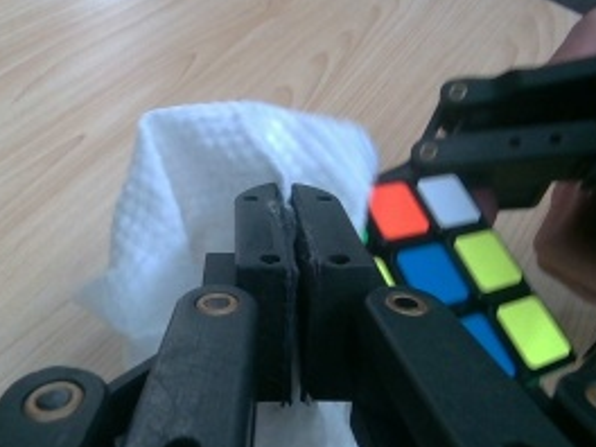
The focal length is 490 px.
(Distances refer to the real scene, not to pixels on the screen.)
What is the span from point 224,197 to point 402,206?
0.046 meters

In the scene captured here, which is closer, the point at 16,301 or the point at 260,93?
the point at 16,301

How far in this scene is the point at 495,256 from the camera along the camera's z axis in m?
0.129

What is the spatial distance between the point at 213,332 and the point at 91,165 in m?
0.214

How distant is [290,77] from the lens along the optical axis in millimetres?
323

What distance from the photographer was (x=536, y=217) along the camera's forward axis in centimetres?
30.0

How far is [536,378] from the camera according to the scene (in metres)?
0.114

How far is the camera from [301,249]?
8.8 centimetres

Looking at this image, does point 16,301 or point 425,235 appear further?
point 16,301

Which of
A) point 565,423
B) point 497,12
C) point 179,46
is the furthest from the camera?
point 497,12

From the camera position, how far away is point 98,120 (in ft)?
0.872

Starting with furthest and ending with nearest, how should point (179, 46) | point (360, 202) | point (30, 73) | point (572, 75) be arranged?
point (179, 46) > point (30, 73) > point (572, 75) > point (360, 202)

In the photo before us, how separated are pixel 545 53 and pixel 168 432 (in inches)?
17.38

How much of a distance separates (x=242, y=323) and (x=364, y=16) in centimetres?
36.5

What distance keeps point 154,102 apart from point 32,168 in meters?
0.081

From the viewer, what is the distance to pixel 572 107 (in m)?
0.151

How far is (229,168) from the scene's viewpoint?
10.7cm

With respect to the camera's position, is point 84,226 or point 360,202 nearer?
point 360,202

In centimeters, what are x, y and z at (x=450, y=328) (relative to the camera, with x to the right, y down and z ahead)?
(2.0, 1.4, 6.8)

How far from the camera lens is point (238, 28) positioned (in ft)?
1.117

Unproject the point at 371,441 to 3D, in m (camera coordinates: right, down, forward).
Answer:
(0.010, 0.032, 0.074)

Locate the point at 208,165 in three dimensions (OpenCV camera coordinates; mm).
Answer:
(-20, -13, 108)

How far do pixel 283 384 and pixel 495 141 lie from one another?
10.4cm
